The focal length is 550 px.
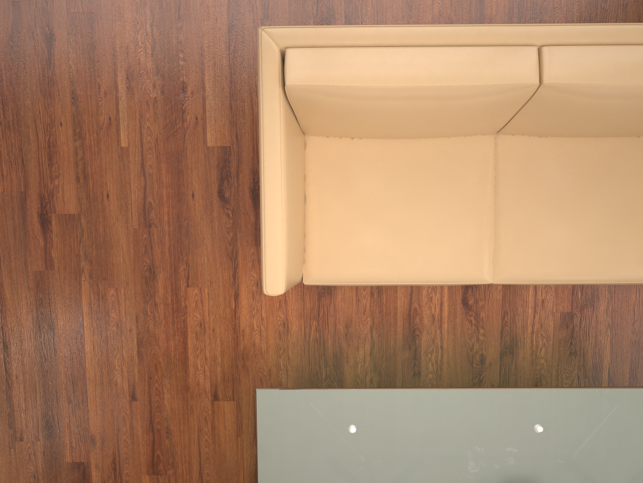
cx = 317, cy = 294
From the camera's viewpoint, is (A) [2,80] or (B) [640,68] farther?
(A) [2,80]

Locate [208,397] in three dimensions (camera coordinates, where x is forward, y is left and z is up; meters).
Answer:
(2.70, 0.53, -0.49)

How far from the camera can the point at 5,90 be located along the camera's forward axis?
8.35ft

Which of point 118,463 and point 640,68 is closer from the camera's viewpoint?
point 640,68

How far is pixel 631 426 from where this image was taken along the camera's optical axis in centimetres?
213

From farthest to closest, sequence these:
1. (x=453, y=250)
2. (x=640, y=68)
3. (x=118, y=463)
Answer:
(x=118, y=463) → (x=453, y=250) → (x=640, y=68)

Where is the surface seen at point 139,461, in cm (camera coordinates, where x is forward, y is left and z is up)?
(274, 88, -82)

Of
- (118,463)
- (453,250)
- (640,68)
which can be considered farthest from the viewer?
(118,463)

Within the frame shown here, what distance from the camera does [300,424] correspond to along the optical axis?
2.13 meters

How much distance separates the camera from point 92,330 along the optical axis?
267 cm

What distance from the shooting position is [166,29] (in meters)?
2.51

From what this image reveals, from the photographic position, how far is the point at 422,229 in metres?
2.18

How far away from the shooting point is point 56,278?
2640 mm

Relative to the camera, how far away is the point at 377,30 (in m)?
1.74

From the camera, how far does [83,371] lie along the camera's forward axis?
2.69 meters

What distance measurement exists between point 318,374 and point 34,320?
1.39 m

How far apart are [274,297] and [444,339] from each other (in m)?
0.84

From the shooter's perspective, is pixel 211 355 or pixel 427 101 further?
pixel 211 355

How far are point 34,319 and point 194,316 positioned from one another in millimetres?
770

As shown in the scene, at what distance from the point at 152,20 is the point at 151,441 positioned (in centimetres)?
197

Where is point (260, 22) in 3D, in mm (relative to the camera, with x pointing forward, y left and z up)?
(2504, 255, 1229)

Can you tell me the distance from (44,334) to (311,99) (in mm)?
1768

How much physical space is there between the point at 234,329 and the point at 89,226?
0.83 meters
